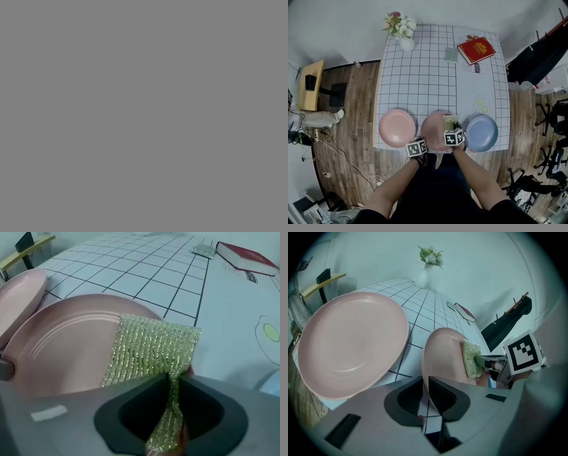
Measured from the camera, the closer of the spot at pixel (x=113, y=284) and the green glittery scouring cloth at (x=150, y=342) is the green glittery scouring cloth at (x=150, y=342).
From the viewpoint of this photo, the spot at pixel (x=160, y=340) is 11.8 centimetres away.
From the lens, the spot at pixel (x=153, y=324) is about 12.2 centimetres away.
